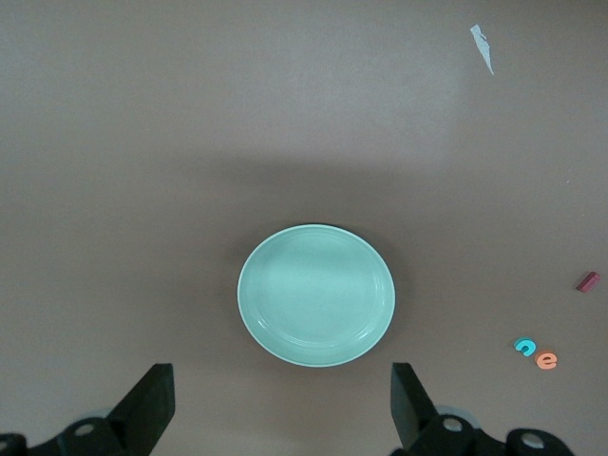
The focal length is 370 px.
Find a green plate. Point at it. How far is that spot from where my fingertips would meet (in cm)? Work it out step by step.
Where the fingertips would meet: pixel (283, 371), depth ≈ 16.4 cm
Green plate: pixel (315, 292), depth ≈ 47.8 cm
Forward = object depth - fingertip depth = 47.8 - 16.4 = 31.4 cm
Right of the fingertips ≈ 2.2 cm
Down from the fingertips ≈ 1.6 cm
Total distance = sqrt(forward^2 + right^2 + down^2) = sqrt(31.4^2 + 2.2^2 + 1.6^2) = 31.5 cm
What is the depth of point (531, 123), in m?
0.408
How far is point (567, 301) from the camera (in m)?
0.466
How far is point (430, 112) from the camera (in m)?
0.412
